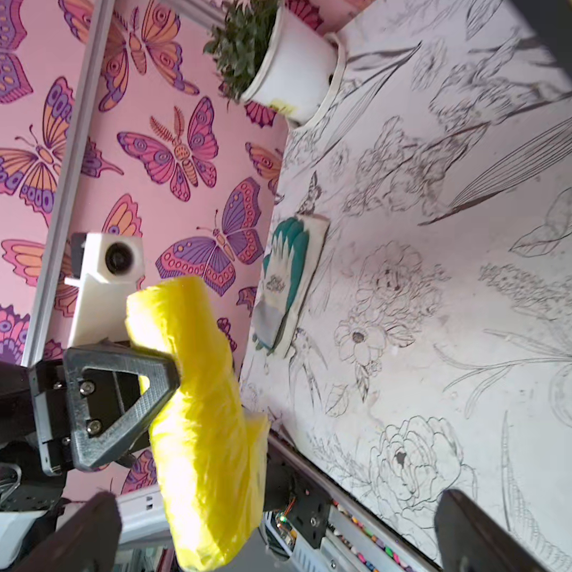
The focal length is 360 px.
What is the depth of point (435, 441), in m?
0.379
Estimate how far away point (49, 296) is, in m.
0.638
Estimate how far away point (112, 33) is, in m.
0.669
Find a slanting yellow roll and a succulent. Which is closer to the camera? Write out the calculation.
Slanting yellow roll: pixel (207, 439), depth ≈ 18.7 cm
Succulent: pixel (239, 42), depth ≈ 57.1 cm
Comparison: 18.7 < 57.1
Answer: slanting yellow roll
